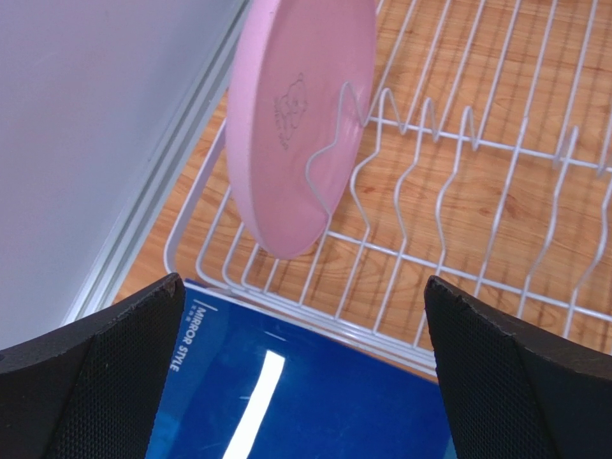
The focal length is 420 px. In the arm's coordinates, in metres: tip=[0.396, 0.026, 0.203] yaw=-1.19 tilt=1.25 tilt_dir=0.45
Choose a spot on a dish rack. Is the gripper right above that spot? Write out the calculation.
Dish rack: at (524, 190)
Spot straight below the gripper: (347, 343)
Error right in the picture ≈ 0.147 m
Error up in the picture ≈ 0.120 m
Picture right, in the arm's axes = (cos(yaw), sin(yaw)) = (cos(-1.19), sin(-1.19)) = (0.372, -0.928)
Picture up, in the arm's axes = (-sin(yaw), cos(yaw)) = (0.928, 0.372)
Move = error right × picture right + error up × picture up = 0.147 × (0.372, -0.928) + 0.120 × (0.928, 0.372) = (0.166, -0.092) m
New position = tip + move = (0.396, 0.026) + (0.166, -0.092) = (0.562, -0.066) m
Distance to move = √(0.166² + (-0.092)²) = 0.190 m
Lined up (within 0.02 m)? 0.190 ≥ 0.02, so no
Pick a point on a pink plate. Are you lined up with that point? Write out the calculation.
Pink plate: at (306, 46)
Spot straight below the gripper: (347, 343)
Error right in the picture ≈ -0.008 m
Error up in the picture ≈ 0.155 m
Picture right, in the arm's axes = (cos(yaw), sin(yaw)) = (cos(-1.19), sin(-1.19)) = (0.372, -0.928)
Picture up, in the arm's axes = (-sin(yaw), cos(yaw)) = (0.928, 0.372)
Move = error right × picture right + error up × picture up = -0.008 × (0.372, -0.928) + 0.155 × (0.928, 0.372) = (0.141, 0.065) m
New position = tip + move = (0.396, 0.026) + (0.141, 0.065) = (0.537, 0.091) m
Distance to move = √(0.141² + 0.065²) = 0.155 m
Lined up (within 0.02 m)? 0.155 ≥ 0.02, so no
